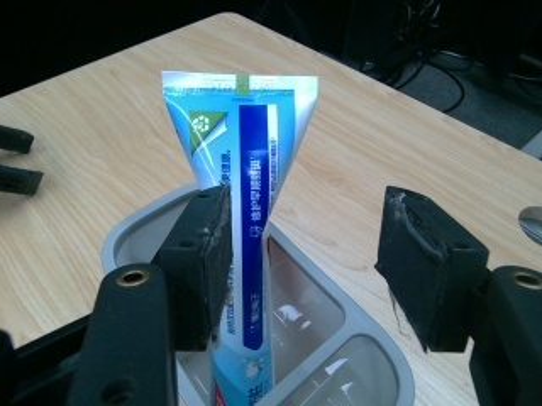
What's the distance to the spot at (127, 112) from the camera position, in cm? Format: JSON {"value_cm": 43.4}
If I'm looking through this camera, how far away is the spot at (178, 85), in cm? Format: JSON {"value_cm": 13.4}
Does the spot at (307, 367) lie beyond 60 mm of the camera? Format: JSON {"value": true}
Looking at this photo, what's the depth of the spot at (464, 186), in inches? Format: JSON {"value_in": 14.0}
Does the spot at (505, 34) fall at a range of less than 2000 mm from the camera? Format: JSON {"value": true}
